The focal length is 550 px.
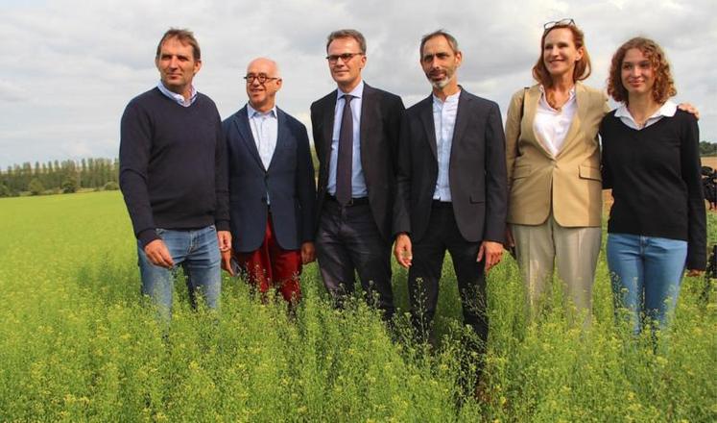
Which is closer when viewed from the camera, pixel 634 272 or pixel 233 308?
pixel 634 272

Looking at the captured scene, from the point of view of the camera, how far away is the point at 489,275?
5.55 metres

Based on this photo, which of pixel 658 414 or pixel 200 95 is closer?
pixel 658 414

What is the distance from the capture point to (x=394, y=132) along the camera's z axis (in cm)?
416

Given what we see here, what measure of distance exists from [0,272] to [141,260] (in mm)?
5959

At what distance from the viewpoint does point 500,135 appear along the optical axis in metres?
3.80

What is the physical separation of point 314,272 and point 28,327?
279 centimetres

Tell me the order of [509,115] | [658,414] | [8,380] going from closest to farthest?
[658,414]
[8,380]
[509,115]

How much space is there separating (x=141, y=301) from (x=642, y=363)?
3.64 metres

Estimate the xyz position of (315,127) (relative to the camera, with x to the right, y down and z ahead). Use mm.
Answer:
(-342, -665, 4355)

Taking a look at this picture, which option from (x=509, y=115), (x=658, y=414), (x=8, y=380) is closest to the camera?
(x=658, y=414)

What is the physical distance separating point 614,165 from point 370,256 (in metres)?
1.79

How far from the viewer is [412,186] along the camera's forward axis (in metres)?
4.00

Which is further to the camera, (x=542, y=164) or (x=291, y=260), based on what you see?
(x=291, y=260)

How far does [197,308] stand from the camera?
3943 mm

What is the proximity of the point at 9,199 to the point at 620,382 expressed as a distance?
61.7 meters

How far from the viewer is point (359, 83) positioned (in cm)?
420

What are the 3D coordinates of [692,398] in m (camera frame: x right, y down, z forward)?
(1.70, 0.95, 2.80)

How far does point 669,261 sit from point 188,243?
313cm

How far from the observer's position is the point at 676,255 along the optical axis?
3.34m

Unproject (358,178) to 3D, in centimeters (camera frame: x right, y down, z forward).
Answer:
(0, -25, 413)

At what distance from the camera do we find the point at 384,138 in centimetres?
415

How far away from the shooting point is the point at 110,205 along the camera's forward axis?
123 feet
